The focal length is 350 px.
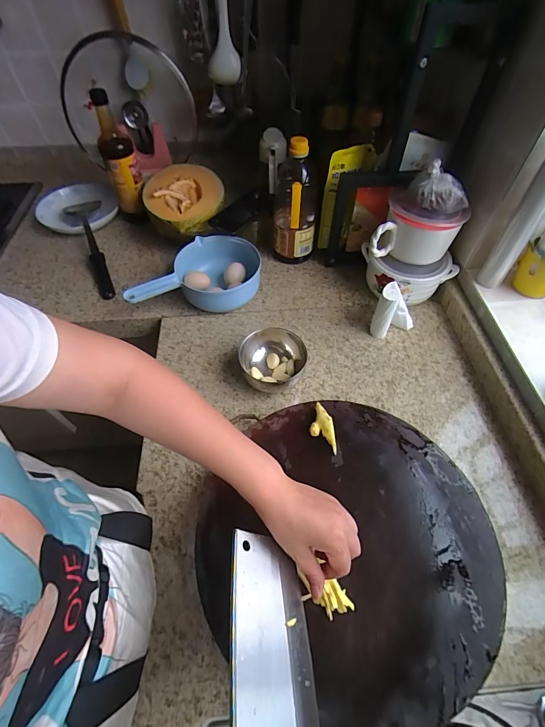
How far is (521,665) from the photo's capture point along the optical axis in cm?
39.7

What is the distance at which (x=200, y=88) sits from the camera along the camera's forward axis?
0.786 meters

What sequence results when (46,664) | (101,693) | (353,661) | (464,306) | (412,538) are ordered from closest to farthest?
(46,664) < (101,693) < (353,661) < (412,538) < (464,306)

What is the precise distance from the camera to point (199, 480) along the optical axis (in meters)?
0.520

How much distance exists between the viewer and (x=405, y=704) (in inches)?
13.73

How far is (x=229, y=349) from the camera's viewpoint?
654 mm

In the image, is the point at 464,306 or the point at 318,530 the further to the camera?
the point at 464,306

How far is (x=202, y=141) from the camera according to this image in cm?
92.3

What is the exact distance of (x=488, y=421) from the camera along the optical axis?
0.574 meters

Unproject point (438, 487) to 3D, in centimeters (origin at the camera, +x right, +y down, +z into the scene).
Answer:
(22.3, 16.6, 46.8)

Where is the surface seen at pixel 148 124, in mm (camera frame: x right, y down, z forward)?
(-325, -628, 904)

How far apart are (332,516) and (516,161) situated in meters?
0.585

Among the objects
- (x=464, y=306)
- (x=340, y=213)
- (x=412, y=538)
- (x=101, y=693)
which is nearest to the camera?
(x=101, y=693)

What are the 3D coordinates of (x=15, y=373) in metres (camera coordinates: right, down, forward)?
(-0.178, 0.007, 0.243)

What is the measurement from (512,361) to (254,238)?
1.799 ft

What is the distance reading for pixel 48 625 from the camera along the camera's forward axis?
21.4cm

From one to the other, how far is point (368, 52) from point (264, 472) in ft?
2.610

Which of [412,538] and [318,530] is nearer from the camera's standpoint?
[318,530]

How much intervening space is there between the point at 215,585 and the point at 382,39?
936 mm

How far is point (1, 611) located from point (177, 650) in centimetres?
32.2

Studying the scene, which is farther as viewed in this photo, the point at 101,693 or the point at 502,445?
the point at 502,445

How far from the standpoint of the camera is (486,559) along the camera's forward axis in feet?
1.382

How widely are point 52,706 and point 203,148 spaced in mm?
1072
